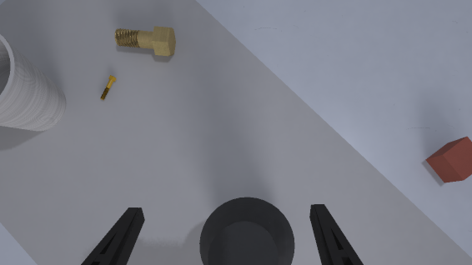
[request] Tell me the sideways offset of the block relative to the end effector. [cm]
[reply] 18.6 centimetres right.
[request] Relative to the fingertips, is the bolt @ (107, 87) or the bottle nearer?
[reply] The bottle.
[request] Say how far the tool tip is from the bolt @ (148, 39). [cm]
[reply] About 23.1 centimetres.
